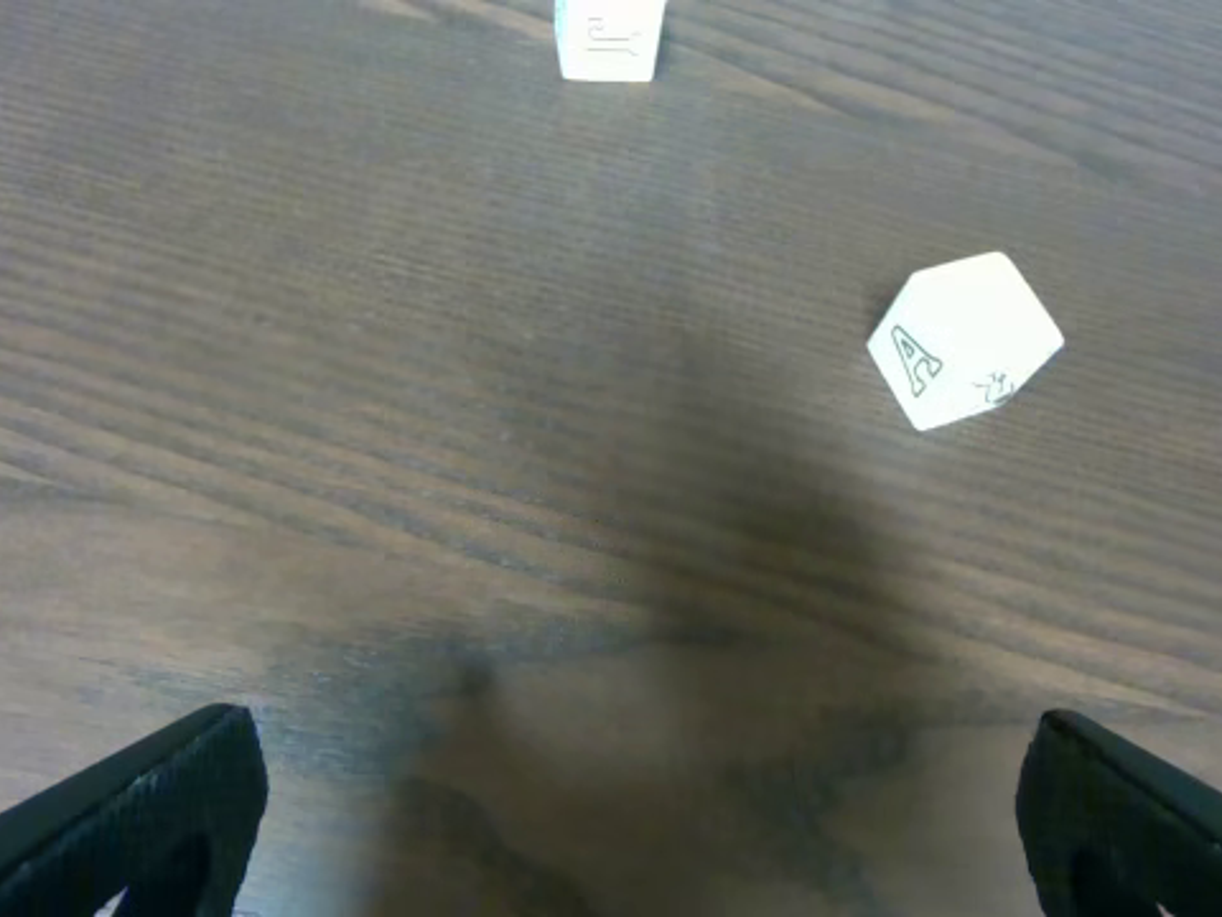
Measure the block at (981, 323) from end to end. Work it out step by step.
Actual span ≈ 4.1 cm
Opposite edges: (886, 380), (1035, 293)
Span in pixels = √((1035 - 886)² + (380 - 293)²) = 173 px
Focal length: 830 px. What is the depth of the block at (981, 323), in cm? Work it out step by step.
Depth = focal length × actual span / span in pixels = 830 × 4.1 / 173 = 19.7 cm
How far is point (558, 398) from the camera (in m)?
0.207
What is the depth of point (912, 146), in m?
0.269
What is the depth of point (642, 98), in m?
0.263
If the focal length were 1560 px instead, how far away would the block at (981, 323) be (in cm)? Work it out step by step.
Depth = focal length × actual span / span in pixels = 1560 × 4.1 / 173 = 37.0 cm
